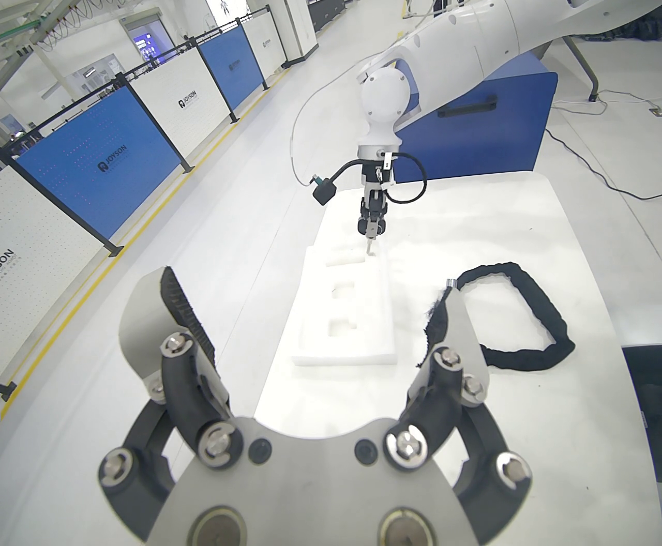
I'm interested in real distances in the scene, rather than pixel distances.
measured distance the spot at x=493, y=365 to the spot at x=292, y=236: 4.9 feet
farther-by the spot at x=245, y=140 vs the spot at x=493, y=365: 9.4 feet
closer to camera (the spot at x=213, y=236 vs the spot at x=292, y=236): The spot at x=292, y=236
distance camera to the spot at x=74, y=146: 6.9 feet
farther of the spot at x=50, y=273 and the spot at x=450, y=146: The spot at x=50, y=273
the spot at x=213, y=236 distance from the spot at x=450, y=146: 6.1 feet
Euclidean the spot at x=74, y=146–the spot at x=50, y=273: 3.9 feet
